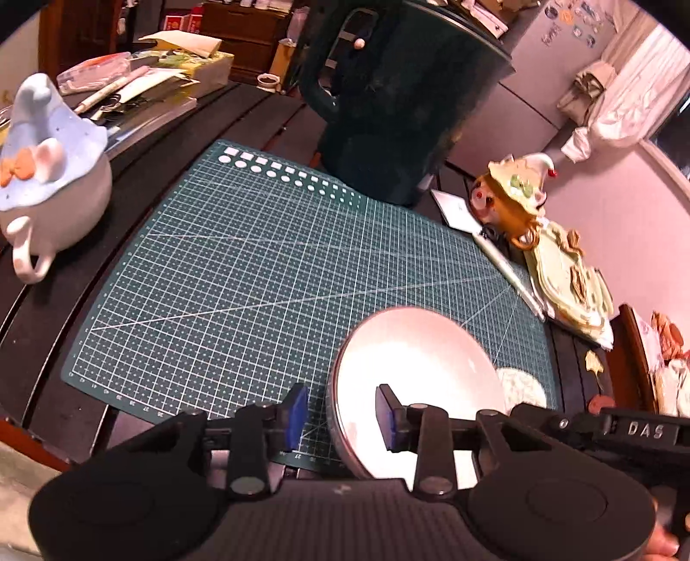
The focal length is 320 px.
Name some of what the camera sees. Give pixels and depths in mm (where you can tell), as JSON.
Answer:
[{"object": "green cutting mat", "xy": [258, 276], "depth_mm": 246}, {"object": "bowl", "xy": [413, 388], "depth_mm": 185}, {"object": "duck-lidded white pot", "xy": [48, 190]}, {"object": "dark green jug", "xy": [401, 95], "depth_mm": 263}]

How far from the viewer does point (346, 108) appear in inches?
11.70

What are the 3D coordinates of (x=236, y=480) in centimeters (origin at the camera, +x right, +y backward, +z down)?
(-2.3, -6.0, 3.6)

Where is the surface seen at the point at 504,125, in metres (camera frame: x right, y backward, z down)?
(0.875, -1.345, -1.028)

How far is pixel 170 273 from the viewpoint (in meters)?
0.218

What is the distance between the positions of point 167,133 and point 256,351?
29.8 centimetres

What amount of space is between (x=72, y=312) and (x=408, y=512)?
0.805 feet

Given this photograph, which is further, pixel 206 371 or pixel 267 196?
pixel 267 196

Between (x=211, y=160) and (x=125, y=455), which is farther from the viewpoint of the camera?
(x=211, y=160)

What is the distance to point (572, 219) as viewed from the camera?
1.233 meters

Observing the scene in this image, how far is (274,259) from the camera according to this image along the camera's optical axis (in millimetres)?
260

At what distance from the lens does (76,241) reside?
0.182 metres

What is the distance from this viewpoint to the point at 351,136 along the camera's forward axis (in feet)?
1.037

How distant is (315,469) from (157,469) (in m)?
0.148

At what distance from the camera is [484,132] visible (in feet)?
4.667

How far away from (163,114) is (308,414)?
0.371 metres

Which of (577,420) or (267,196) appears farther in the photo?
(267,196)

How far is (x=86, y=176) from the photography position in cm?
15.5
